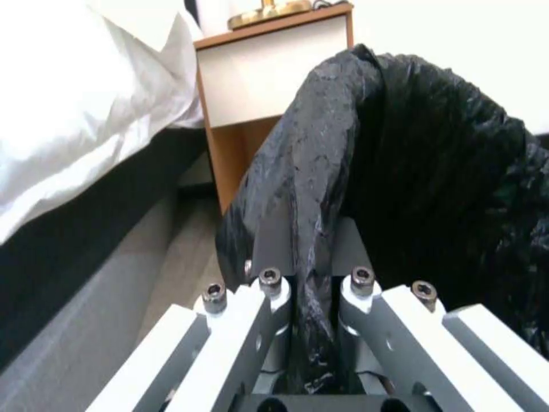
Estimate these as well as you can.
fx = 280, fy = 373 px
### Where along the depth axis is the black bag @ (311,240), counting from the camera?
about 9.9 cm

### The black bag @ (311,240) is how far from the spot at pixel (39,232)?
about 42.9 cm

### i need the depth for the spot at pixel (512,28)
about 86.0 cm

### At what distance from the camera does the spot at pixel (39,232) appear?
about 37.4 cm

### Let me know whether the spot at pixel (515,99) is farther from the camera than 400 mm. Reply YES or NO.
YES

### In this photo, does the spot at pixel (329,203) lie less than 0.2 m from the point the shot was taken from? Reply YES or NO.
YES

